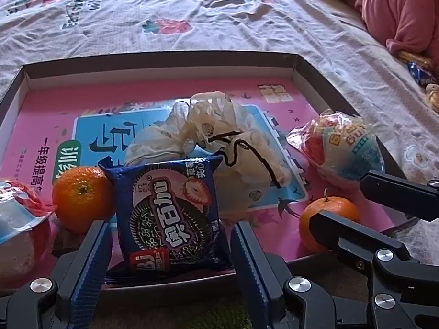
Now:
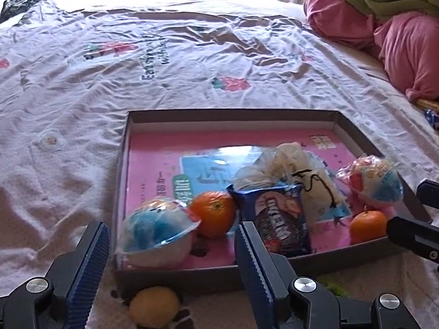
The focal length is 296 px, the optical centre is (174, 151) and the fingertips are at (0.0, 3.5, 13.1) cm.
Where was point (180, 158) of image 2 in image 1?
[76, 118]
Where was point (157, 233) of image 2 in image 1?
out of view
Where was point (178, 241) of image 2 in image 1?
[1, 247]
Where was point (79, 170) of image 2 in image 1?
out of view
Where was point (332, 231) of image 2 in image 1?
[273, 223]
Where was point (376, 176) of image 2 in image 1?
[343, 144]
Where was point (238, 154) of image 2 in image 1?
[154, 110]
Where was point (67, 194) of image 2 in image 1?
out of view
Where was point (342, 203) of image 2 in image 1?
[293, 180]
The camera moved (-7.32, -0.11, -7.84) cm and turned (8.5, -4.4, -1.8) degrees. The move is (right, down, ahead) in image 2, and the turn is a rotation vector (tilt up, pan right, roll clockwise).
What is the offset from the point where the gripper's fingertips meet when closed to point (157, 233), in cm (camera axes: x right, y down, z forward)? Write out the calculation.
In image 1: out of view, so can't triangulate
Depth: about 18.0 cm
Right of the camera: about -1.1 cm
Down from the camera: about 5.2 cm
From the fingertips = (right, down, depth) - fingertips = (-1.1, 5.2, 18.0) - (0.0, 3.5, 13.1) = (-1.1, 1.7, 4.9) cm
Between the fingers? no
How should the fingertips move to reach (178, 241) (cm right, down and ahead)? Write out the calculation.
In image 1: (1, 247)
Lens distortion: too large to triangulate
Depth: about 18.6 cm
Right of the camera: about 0.2 cm
Down from the camera: about 5.8 cm
From the fingertips = (right, down, depth) - fingertips = (0.2, 5.8, 18.6) - (0.0, 3.5, 13.1) = (0.2, 2.3, 5.5) cm
Between the fingers? no
